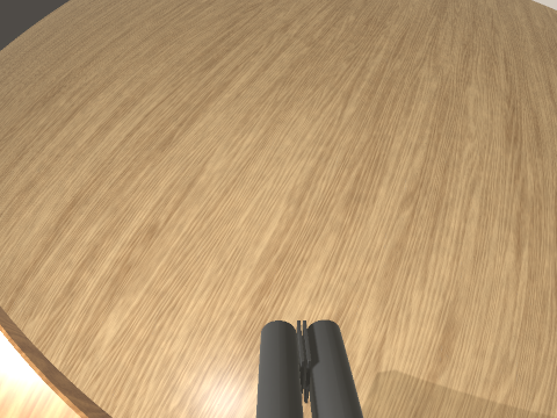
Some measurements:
estimated depth of the spot at pixel [388, 127]	1.4 meters
the spot at pixel [512, 121] z distance from camera	1.4 meters
the spot at pixel [98, 411] vs the spot at pixel [354, 76] closest	The spot at pixel [98, 411]
the spot at pixel [367, 1] distance from lens	2.2 meters
dist the spot at pixel [367, 1] to the spot at pixel [98, 411]	2.8 meters
the spot at pixel [507, 197] camera depth	1.1 meters
